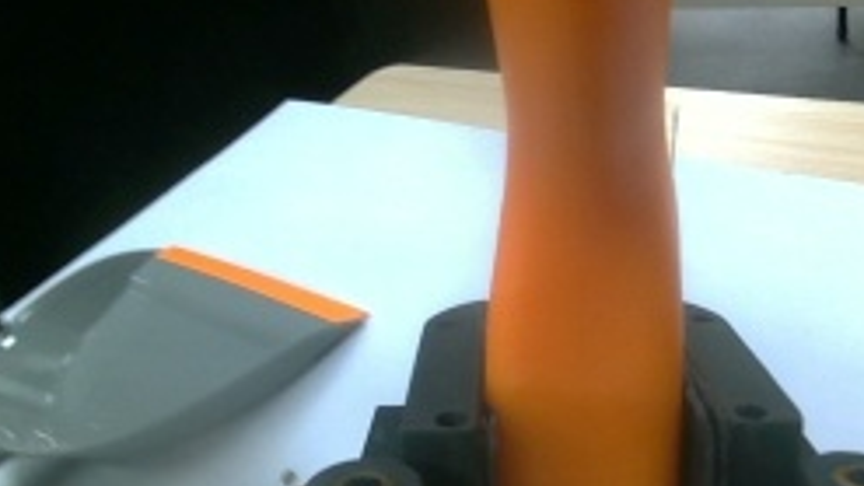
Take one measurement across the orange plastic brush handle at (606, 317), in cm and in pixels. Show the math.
Real span ~ 2.1 cm
Edges: (491, 318), (680, 317)
Apparent span = sqrt((680 - 491)**2 + (318 - 317)**2) = 189 px
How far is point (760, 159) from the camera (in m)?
0.41
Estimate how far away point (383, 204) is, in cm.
44.8
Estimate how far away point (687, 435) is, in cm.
8.3
